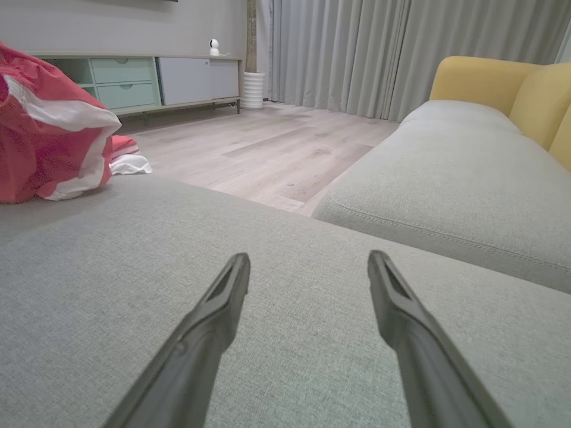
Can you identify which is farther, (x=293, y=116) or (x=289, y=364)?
(x=293, y=116)

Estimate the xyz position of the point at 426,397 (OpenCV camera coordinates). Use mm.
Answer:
(30, 39, 56)

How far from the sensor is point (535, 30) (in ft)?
8.373

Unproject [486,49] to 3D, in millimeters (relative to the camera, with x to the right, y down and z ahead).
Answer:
(1936, -1593, 2776)

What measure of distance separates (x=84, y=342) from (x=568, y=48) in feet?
11.382

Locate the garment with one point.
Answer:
(13, 149)

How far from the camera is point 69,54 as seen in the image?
67.57 inches

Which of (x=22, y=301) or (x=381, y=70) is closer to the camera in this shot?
(x=22, y=301)

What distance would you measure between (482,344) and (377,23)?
12.152ft

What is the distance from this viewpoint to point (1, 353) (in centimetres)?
17.6

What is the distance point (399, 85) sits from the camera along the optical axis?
127.99 inches

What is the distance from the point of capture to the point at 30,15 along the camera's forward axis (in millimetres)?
1762

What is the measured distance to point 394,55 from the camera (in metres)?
3.166

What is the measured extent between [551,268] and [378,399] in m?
0.390

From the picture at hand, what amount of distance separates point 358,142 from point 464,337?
7.450 feet

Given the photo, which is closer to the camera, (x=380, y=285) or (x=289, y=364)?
(x=380, y=285)

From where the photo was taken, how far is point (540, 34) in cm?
254.1

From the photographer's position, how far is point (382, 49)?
3188 mm
